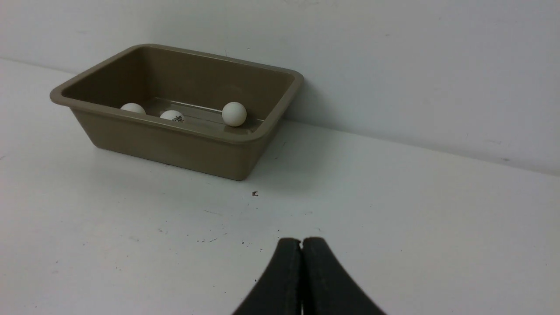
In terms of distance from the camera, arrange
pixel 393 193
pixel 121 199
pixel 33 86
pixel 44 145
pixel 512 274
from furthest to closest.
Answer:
pixel 33 86 > pixel 44 145 > pixel 393 193 > pixel 121 199 > pixel 512 274

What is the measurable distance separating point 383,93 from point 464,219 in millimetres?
226

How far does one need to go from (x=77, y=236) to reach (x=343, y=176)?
1.132ft

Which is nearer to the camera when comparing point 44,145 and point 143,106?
point 44,145

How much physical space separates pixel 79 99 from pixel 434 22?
0.510 metres

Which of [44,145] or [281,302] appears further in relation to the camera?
[44,145]

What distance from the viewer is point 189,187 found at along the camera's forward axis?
0.531 m

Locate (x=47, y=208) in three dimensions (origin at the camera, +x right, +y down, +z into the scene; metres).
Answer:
(-0.294, 0.053, 0.487)

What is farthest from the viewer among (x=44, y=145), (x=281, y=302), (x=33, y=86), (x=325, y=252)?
(x=33, y=86)

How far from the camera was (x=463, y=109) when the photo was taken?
0.599 metres

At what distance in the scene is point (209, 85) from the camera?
680 millimetres

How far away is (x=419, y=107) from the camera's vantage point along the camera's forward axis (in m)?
0.617

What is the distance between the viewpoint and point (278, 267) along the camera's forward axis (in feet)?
0.312

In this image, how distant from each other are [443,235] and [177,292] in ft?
1.039

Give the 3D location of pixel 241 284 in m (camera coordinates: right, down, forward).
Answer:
(-0.049, 0.124, 0.413)

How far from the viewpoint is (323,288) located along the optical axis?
8.6cm

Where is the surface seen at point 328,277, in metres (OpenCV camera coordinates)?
(0.009, 0.026, 0.090)

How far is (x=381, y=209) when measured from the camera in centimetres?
51.9

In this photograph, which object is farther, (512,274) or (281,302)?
(512,274)

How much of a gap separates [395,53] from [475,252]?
0.295 metres

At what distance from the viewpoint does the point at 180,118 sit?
1.985 feet

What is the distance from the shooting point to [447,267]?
44.8cm

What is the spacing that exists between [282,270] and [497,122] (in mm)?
597
